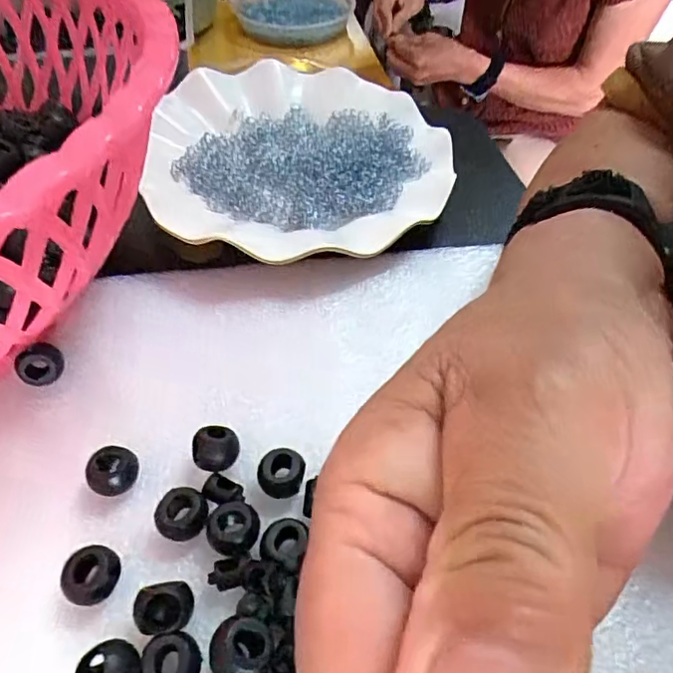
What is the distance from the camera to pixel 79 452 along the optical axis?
22.0 centimetres

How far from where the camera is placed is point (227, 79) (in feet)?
1.209

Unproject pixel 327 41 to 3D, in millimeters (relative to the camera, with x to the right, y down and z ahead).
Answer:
(-18, -550, 1045)

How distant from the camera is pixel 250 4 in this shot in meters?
1.260

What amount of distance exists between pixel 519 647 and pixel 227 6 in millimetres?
1134

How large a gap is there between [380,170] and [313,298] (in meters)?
0.101

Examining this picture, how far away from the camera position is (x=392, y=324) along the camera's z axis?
0.262m

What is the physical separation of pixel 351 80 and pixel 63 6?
17.3 centimetres

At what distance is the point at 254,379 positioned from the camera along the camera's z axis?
243 mm

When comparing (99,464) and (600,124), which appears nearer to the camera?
(99,464)

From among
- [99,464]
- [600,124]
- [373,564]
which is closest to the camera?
[373,564]

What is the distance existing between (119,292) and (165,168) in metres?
0.078

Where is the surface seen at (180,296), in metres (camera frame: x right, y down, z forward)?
(-0.074, -0.019, 0.268)

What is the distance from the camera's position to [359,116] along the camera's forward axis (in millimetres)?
355

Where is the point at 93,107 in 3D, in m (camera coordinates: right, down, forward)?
(-0.126, -0.119, 0.291)

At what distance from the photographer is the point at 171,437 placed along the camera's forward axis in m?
0.222

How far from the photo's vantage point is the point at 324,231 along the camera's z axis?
0.300 m

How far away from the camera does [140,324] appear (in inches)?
10.09

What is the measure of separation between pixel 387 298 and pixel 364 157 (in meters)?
0.099

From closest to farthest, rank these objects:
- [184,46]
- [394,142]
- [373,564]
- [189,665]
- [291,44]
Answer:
[373,564] < [189,665] < [394,142] < [184,46] < [291,44]

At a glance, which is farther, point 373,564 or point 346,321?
point 346,321

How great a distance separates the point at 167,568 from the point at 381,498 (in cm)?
12.4
